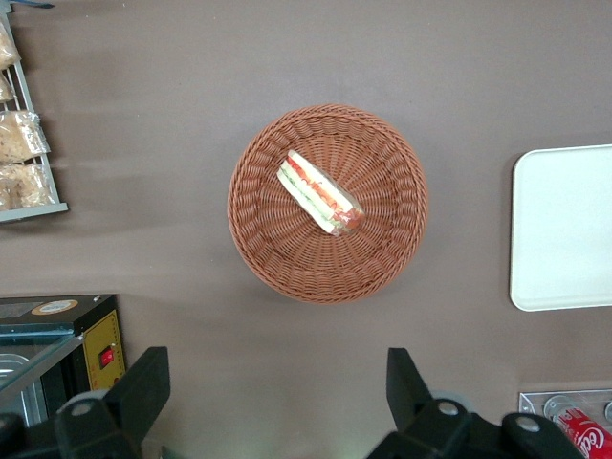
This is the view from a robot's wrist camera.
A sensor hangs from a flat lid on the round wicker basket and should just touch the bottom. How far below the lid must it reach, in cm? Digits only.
4.6

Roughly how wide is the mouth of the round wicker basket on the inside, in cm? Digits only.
27.6

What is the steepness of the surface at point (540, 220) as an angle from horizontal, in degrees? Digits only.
1

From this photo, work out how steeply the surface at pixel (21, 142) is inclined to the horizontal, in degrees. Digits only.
13

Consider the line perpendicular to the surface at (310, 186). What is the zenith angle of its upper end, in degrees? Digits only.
42

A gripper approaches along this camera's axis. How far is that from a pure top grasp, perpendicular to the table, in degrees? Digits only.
10

